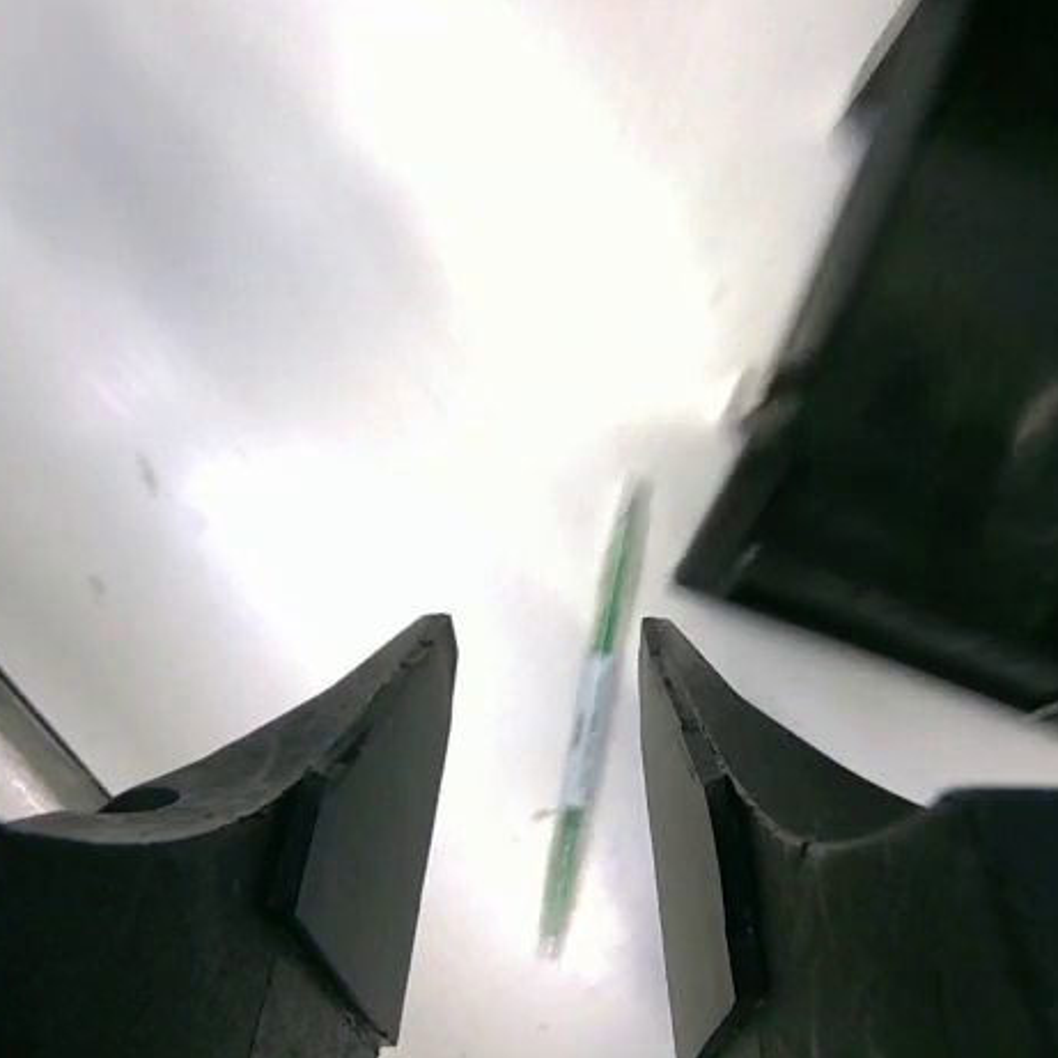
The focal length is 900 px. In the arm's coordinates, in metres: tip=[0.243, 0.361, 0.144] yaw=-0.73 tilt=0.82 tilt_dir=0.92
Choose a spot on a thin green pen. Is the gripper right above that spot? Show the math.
Thin green pen: at (627, 540)
Going straight down, the gripper lands at: (597, 564)
Error right in the image ≈ 0.010 m
Error up in the image ≈ 0.007 m
Image right, in the arm's axes = (cos(yaw), sin(yaw)) = (cos(-0.73), sin(-0.73)) = (0.745, -0.667)
Image up, in the arm's axes = (-sin(yaw), cos(yaw)) = (0.667, 0.745)
Move = error right × image right + error up × image up = 0.010 × (0.745, -0.667) + 0.007 × (0.667, 0.745) = (0.012, -0.001) m
Goal = tip + move = (0.243, 0.361) + (0.012, -0.001) = (0.255, 0.360) m
Length of the move = √(0.012² + (-0.001)²) = 0.012 m
Lined up (within 0.02 m)? 0.012 < 0.02, so yes
